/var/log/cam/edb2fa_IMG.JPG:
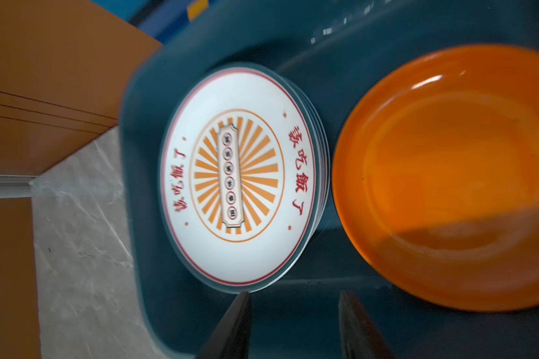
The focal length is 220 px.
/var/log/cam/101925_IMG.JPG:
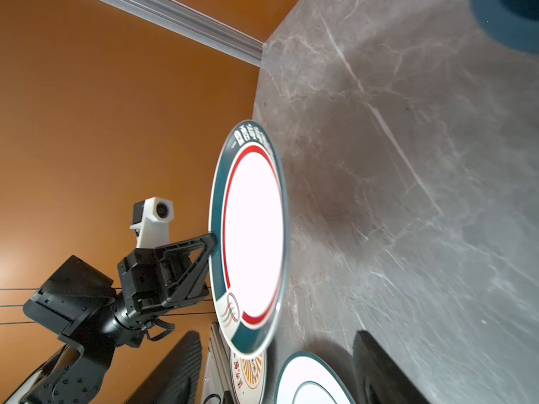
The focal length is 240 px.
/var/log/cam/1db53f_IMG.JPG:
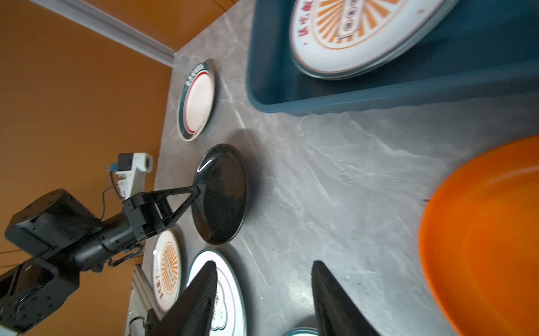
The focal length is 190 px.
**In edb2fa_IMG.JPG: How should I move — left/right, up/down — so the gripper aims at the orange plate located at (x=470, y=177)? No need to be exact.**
0.12 meters right, 0.02 meters up

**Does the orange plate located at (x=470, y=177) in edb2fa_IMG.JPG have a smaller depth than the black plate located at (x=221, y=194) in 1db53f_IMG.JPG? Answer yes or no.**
yes

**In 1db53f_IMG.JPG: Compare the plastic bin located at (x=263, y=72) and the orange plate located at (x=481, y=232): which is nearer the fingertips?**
the orange plate

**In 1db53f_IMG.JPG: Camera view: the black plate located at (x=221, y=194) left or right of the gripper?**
left

